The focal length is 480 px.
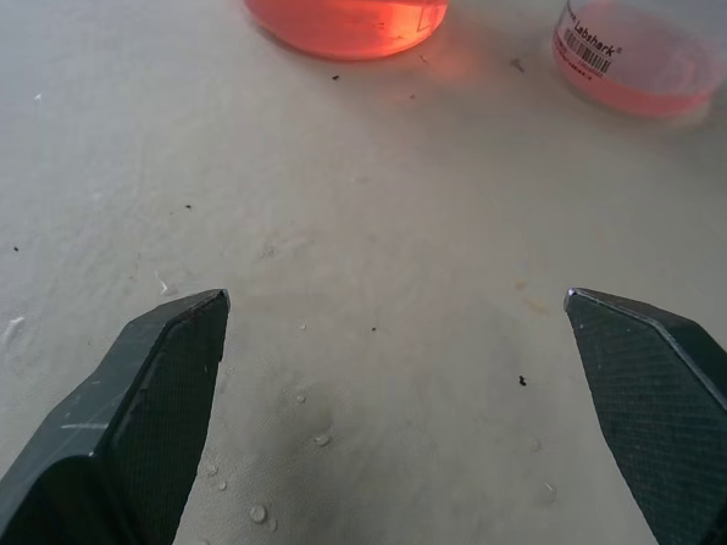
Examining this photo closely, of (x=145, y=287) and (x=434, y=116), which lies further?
(x=434, y=116)

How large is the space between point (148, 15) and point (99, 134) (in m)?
0.069

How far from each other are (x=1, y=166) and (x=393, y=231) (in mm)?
118

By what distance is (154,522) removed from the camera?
64 millimetres

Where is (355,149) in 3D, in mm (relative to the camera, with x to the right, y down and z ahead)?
(-3, -41, 160)

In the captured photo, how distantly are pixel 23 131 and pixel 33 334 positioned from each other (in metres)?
0.074

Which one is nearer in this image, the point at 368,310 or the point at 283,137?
the point at 368,310

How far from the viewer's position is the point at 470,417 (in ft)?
0.374

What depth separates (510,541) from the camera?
0.329 ft

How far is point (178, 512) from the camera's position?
0.070 m

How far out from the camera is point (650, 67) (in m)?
0.173

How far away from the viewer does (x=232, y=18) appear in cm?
19.3

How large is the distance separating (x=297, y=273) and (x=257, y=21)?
0.384ft

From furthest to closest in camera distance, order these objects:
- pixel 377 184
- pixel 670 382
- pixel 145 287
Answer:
pixel 377 184
pixel 145 287
pixel 670 382

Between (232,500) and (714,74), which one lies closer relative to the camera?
(232,500)

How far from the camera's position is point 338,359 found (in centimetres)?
11.9

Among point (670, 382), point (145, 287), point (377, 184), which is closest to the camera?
point (670, 382)

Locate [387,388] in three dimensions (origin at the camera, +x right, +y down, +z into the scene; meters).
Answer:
(0.006, 0.028, 0.116)

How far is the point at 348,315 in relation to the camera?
12.6 cm

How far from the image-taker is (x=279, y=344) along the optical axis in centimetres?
11.9

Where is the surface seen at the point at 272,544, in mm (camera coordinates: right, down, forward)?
(-18, 55, 95)

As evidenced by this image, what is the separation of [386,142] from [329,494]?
0.367 feet
